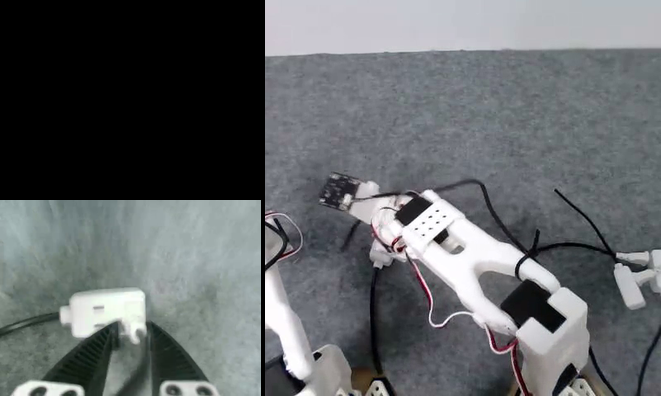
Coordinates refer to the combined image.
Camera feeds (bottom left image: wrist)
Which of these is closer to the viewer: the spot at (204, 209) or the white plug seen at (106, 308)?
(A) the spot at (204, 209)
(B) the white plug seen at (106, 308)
B
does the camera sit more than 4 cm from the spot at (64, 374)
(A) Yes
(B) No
A
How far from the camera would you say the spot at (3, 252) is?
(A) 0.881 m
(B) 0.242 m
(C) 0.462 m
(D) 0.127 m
D
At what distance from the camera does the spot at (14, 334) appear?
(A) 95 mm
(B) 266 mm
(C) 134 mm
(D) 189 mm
C
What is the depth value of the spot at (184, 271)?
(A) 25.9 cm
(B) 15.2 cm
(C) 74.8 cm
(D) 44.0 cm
B
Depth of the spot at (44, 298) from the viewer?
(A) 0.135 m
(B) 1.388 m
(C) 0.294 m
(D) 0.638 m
A
